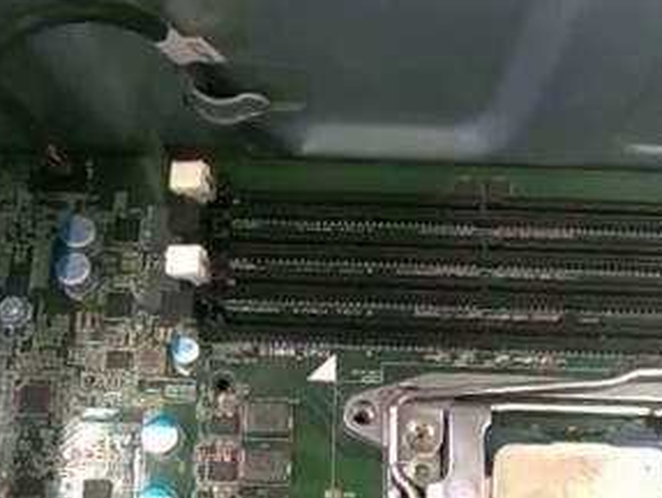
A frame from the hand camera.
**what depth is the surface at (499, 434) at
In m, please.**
Approx. 0.202m

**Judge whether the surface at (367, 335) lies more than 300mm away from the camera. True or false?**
False

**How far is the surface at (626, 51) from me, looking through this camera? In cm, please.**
Approx. 18.6cm

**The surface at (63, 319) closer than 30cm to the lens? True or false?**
True

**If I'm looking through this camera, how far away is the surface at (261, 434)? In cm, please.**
Approx. 19.9cm

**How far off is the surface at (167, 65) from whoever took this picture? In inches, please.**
Approx. 7.6in

